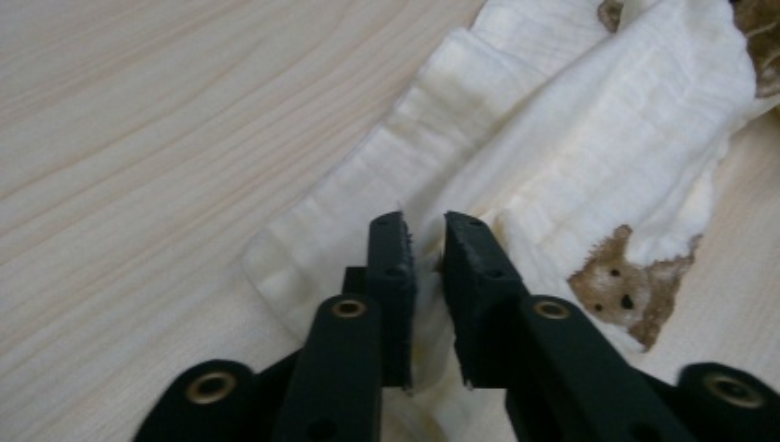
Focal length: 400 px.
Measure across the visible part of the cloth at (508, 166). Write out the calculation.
Actual span ≈ 11.4 cm
Opposite edges: (416, 77), (663, 317)
Span in the image = sqrt((663 - 416)^2 + (317 - 77)^2) = 344 px
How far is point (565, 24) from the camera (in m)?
0.19
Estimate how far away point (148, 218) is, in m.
0.14
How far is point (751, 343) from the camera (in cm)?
12.8
